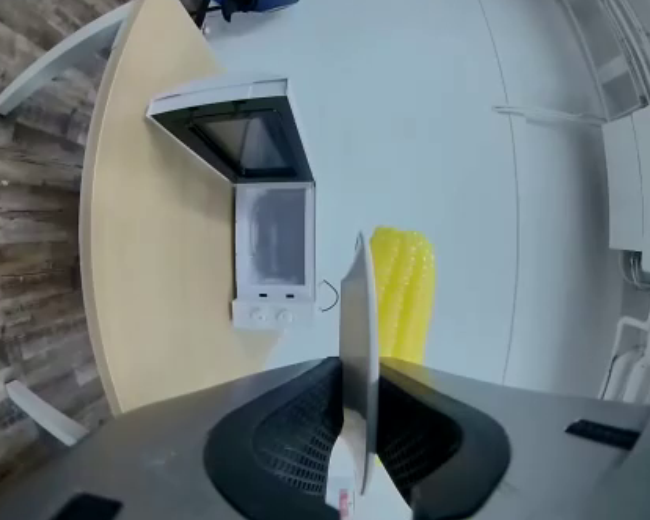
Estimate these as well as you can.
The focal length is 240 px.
depth at the corn near (399,296) (inches)	4.7
the surface at (533,52) to the corn near (399,296) dist (inches)	87.5
distance between the surface at (338,36) and the surface at (566,223) (inches)	72.6
